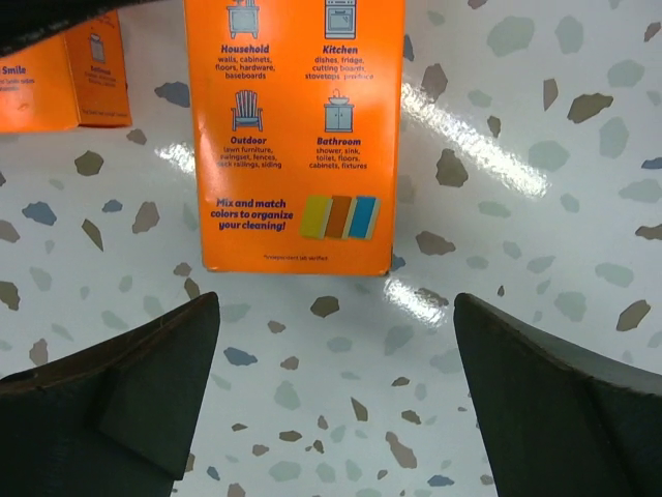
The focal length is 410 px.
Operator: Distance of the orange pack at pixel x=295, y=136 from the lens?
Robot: 0.14 m
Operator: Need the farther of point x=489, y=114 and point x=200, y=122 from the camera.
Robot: point x=489, y=114
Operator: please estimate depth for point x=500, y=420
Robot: 0.11 m
